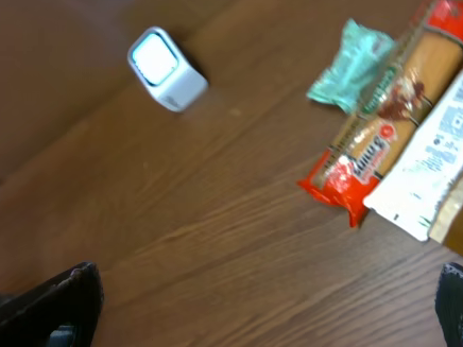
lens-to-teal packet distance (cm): 46
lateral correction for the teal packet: right
